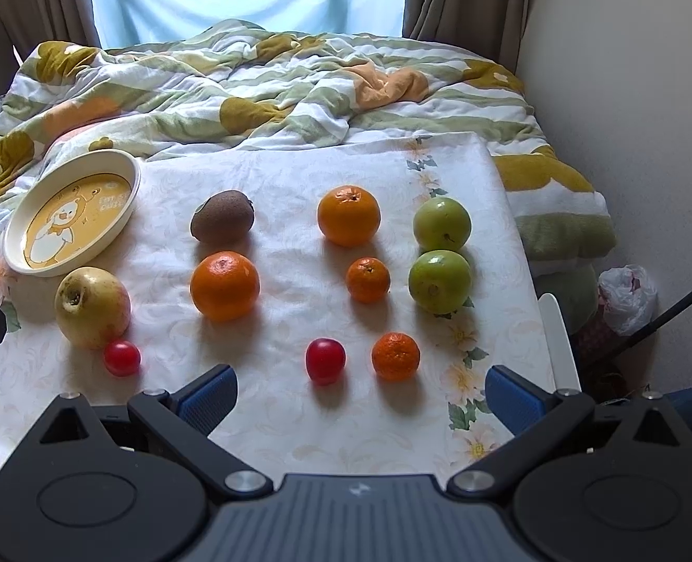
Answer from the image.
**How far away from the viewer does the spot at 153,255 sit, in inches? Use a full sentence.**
The camera sees the spot at 153,255 at a depth of 13.8 in.

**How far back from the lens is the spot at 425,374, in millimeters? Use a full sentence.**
Relative to the camera, the spot at 425,374 sits at a depth of 290 mm.

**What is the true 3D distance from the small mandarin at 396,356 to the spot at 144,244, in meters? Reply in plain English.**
Straight-line distance, the small mandarin at 396,356 to the spot at 144,244: 0.273 m.

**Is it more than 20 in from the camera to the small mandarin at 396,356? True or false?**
false

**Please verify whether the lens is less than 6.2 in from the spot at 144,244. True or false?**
false

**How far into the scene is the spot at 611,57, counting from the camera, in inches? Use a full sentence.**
From the lens, the spot at 611,57 is about 25.5 in away.

